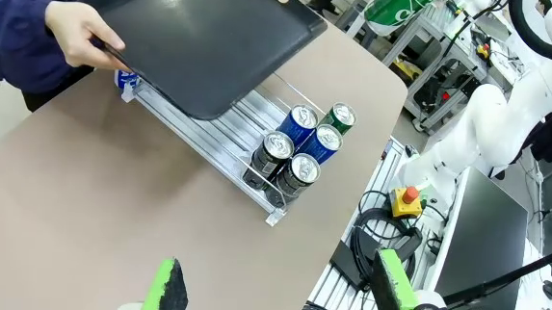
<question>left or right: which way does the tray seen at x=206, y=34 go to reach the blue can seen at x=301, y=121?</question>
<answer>Right.</answer>
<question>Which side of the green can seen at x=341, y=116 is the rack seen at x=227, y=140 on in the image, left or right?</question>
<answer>Left.</answer>
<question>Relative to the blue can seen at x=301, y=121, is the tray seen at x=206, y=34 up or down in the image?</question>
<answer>Up.</answer>
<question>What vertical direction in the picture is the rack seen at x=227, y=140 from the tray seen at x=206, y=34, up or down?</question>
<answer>Down.</answer>
